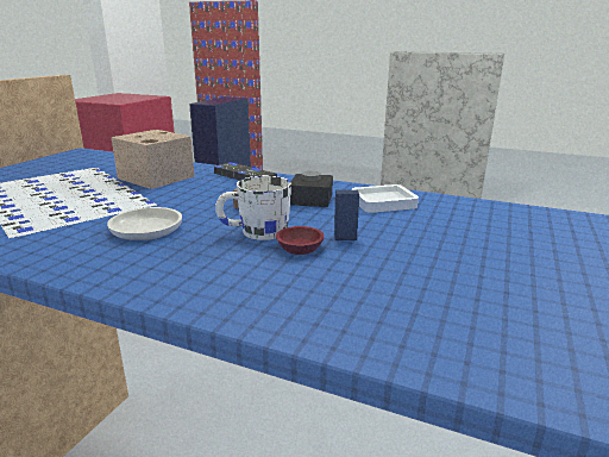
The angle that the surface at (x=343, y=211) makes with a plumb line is 0°.
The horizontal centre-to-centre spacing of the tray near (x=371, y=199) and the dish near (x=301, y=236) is 0.225 m.
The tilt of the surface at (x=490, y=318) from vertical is 90°.
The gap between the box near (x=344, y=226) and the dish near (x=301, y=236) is 0.021 m.
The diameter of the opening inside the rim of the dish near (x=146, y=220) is 0.091 m.
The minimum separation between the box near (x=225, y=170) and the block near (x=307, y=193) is 0.070 m.
